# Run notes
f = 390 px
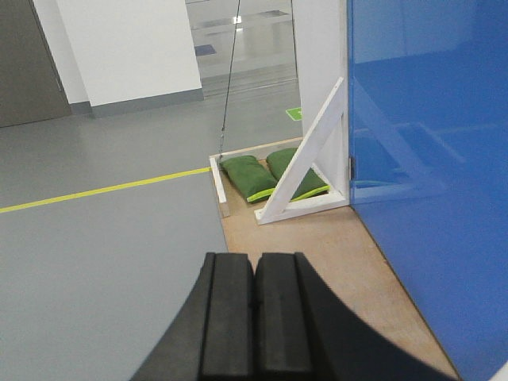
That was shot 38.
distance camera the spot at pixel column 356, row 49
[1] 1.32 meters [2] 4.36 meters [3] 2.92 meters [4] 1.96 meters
1
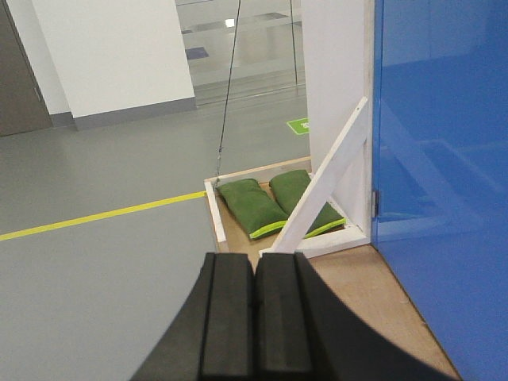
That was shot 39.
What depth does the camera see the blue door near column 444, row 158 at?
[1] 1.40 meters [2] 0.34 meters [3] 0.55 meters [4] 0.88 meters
4
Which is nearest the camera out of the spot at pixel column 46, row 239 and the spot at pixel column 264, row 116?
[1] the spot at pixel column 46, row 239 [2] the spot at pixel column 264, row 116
1
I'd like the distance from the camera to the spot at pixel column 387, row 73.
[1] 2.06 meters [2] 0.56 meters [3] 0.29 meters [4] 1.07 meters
4
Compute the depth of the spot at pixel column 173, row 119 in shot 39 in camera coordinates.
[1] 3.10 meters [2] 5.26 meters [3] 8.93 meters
1
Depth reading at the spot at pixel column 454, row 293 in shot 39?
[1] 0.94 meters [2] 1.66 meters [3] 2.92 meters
1
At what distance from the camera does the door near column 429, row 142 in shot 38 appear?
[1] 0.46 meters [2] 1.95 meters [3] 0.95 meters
3
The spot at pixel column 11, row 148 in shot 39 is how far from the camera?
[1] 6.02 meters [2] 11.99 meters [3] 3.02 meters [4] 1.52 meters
3
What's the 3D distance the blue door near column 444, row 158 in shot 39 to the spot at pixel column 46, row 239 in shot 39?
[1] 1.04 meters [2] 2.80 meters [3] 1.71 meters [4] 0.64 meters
3
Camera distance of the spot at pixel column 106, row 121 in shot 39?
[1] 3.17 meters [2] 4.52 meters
1
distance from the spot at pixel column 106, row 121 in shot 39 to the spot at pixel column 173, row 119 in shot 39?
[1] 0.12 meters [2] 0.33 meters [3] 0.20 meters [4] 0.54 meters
4
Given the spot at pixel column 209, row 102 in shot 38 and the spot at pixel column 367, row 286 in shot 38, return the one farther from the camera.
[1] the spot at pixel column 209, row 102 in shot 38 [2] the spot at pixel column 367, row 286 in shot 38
1
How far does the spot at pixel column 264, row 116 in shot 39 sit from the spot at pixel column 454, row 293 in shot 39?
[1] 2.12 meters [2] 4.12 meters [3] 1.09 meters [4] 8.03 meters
1
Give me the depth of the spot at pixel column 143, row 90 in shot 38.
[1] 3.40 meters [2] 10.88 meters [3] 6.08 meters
1
